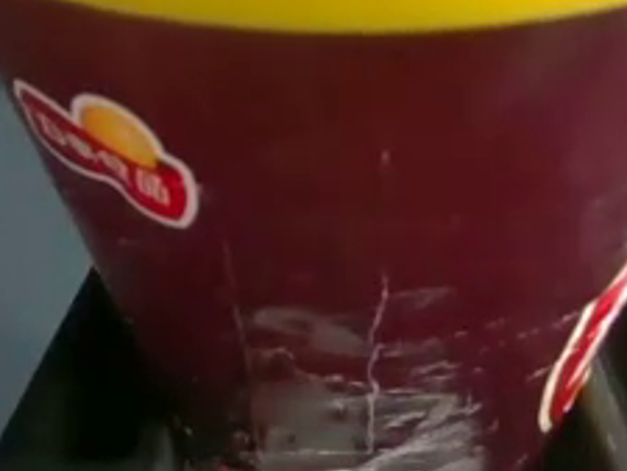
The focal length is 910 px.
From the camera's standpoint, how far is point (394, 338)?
0.064 m

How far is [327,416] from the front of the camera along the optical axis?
0.073 meters

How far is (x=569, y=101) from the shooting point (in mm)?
47

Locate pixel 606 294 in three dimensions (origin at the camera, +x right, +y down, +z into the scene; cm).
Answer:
(2.1, 0.4, 6.8)

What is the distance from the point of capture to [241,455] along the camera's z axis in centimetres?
8.2

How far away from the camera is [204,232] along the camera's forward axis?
2.23 inches

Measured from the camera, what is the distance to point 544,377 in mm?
75

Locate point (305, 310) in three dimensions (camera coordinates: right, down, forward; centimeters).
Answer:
(-0.1, 0.5, 6.2)

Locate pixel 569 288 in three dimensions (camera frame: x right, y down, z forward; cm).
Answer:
(1.8, 0.4, 6.4)

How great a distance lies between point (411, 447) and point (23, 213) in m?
0.294

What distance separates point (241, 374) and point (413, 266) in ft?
0.064

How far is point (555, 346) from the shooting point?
0.070 m

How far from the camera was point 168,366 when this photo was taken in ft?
0.247

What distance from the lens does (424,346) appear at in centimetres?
6.5

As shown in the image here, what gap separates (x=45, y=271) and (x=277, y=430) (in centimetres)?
27.1
